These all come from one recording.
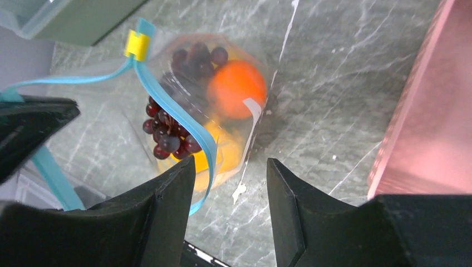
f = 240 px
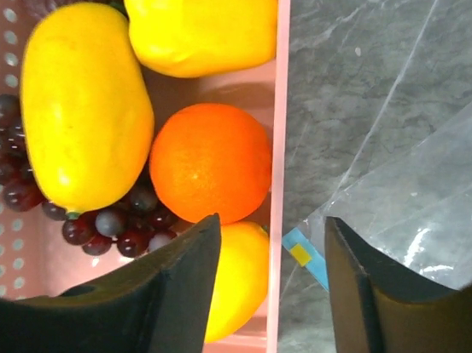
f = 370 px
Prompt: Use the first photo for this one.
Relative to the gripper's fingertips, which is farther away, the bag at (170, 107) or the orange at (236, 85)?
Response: orange

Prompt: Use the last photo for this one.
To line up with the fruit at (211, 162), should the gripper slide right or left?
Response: left

